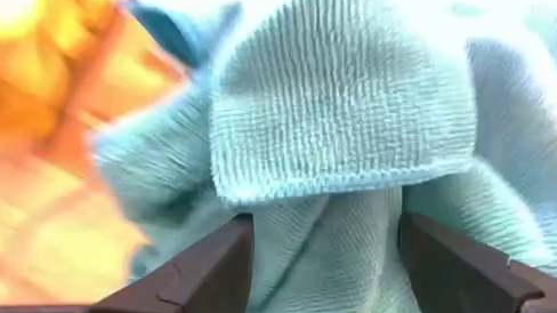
how far the teal towel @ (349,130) from gripper fingers -> 32 mm
